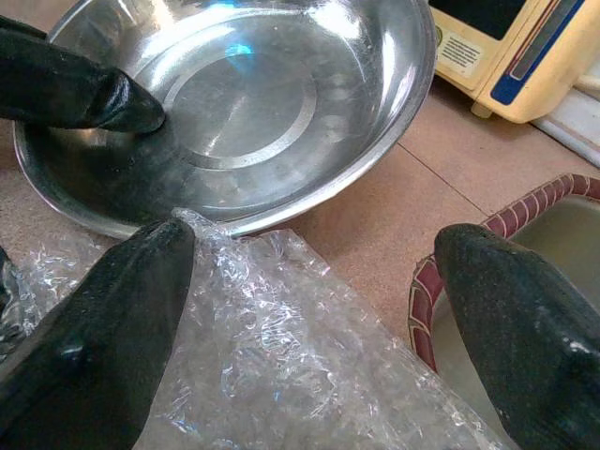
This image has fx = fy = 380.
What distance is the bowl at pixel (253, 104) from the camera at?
about 6.7 inches
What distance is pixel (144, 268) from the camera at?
about 2.8 inches
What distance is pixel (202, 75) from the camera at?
about 7.3 inches
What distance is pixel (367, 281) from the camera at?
about 6.5 inches
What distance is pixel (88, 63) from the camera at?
about 5.5 inches
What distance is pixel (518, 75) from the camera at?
about 11.2 inches
